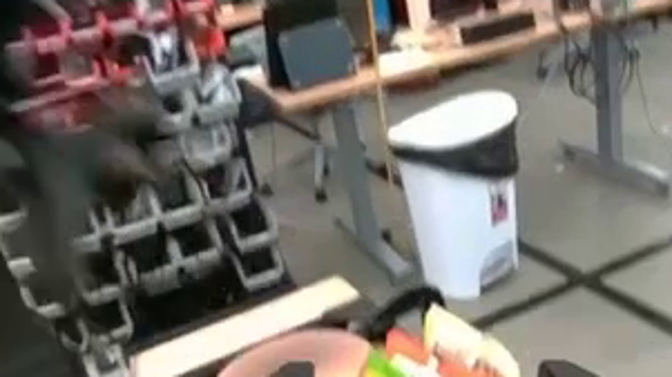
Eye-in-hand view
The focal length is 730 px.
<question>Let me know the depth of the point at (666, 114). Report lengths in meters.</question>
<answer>3.70m</answer>
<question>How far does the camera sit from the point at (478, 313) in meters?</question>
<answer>2.39m</answer>
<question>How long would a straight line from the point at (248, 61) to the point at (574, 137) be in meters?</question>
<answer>1.86m</answer>
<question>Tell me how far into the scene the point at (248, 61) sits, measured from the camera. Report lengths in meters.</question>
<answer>2.60m</answer>
